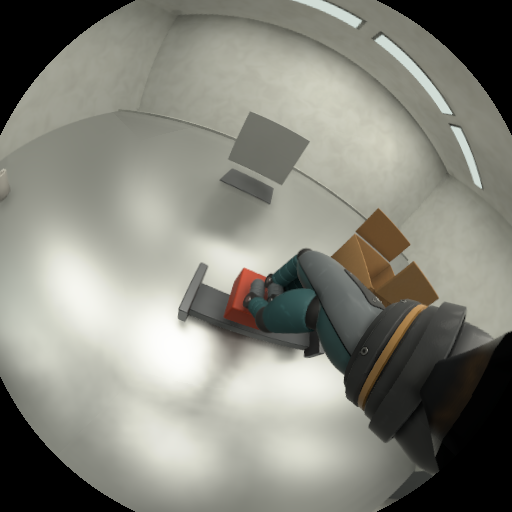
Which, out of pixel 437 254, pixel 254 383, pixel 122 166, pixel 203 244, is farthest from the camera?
pixel 437 254

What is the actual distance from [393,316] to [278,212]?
1.653 ft

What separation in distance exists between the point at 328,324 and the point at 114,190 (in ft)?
1.540

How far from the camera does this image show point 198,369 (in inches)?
7.08

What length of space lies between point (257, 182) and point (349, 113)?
3.535 m

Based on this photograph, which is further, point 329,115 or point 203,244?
point 329,115

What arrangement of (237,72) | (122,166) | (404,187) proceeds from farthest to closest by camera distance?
(404,187), (237,72), (122,166)

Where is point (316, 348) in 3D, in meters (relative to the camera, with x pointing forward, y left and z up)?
(0.218, -0.091, -0.139)

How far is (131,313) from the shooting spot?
18.1 centimetres

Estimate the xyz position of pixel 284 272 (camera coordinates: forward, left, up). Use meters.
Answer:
(0.151, -0.026, -0.015)

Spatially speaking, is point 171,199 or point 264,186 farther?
point 264,186

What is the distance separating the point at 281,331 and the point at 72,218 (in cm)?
41.8

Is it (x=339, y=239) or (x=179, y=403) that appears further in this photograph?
(x=339, y=239)

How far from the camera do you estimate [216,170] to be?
21.24 inches

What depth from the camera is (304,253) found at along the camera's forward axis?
0.132 metres

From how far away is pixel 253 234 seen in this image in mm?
400

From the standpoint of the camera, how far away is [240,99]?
2.378m

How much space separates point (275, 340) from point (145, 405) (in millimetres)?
203

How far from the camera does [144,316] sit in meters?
0.189

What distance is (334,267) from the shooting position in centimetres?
10.3

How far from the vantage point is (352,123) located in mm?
2307

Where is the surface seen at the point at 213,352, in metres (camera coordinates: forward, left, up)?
(0.204, 0.059, -0.133)

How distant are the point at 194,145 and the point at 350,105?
139.98 inches
